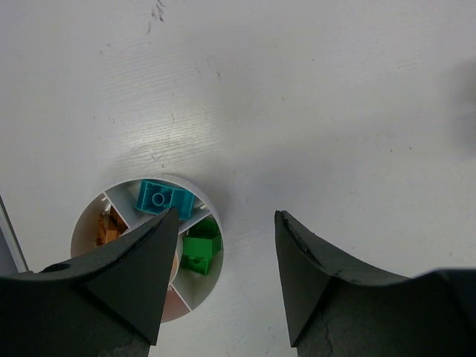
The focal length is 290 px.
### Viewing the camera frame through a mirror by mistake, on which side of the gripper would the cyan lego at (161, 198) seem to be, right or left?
right

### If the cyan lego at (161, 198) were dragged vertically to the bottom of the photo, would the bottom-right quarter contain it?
no

